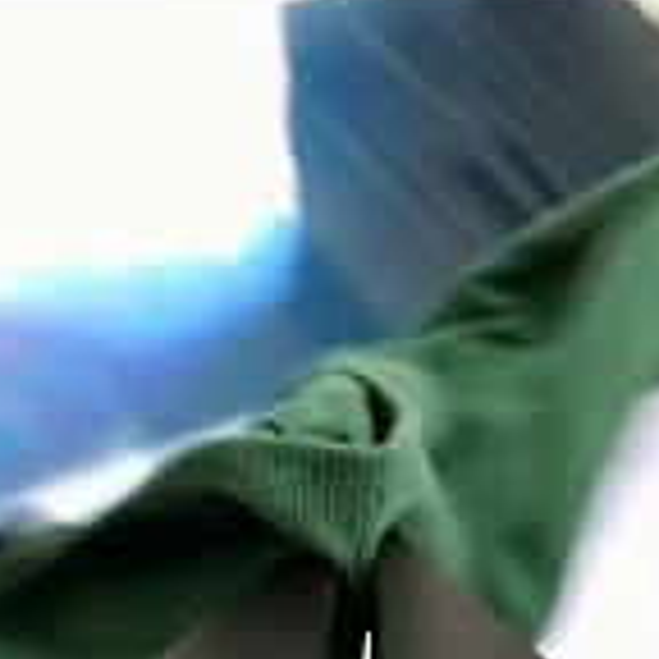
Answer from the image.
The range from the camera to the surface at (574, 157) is 97.9 centimeters.
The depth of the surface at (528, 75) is 103.9 centimeters.
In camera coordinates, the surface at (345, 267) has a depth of 85.3 centimeters.
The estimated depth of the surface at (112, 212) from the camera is 81.4 centimeters.
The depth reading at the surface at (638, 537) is 80.6 centimeters.
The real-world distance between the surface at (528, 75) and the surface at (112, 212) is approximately 43.9 centimeters.
